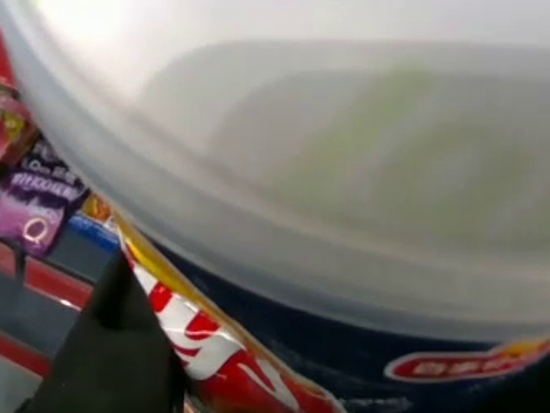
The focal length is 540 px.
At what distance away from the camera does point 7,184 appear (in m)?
0.697

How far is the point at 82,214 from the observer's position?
67.0cm

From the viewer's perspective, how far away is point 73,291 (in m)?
0.661

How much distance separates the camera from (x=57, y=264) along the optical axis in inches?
26.02
